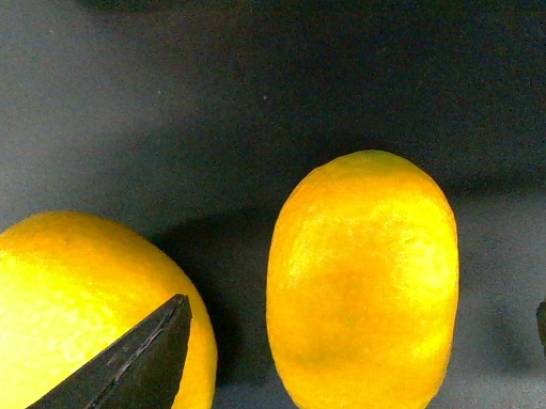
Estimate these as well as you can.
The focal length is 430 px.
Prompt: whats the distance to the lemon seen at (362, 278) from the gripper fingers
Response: The lemon seen at (362, 278) is 0.8 centimetres away.

